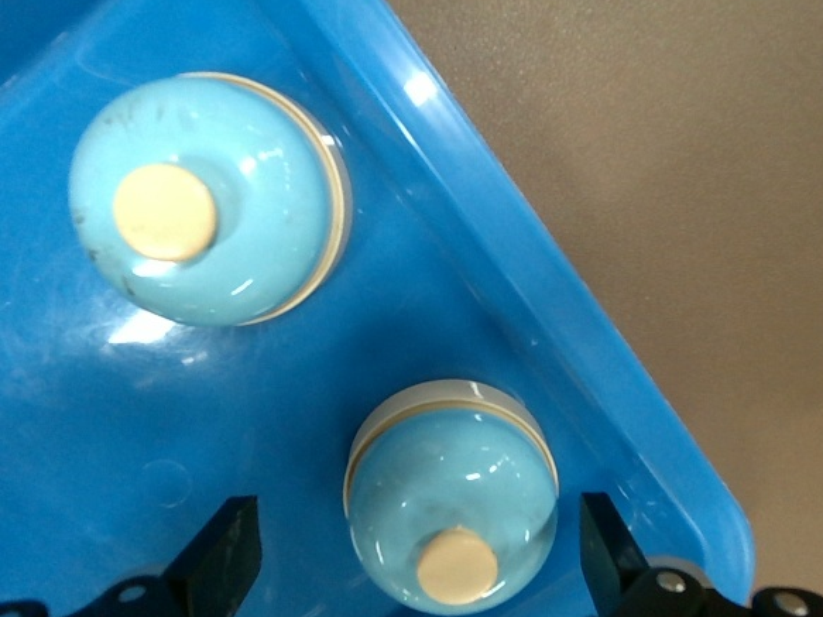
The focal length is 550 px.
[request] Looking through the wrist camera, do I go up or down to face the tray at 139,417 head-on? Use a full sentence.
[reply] To face the tray at 139,417 head-on, the arm should shift in its camera frame up.
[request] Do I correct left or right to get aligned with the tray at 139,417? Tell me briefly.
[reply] The tray at 139,417 is positioned to the gripper's left.
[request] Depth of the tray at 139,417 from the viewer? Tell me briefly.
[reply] The tray at 139,417 sits 16.6cm from the camera.
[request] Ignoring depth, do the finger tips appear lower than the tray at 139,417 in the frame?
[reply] Yes.
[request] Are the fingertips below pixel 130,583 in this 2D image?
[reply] No.
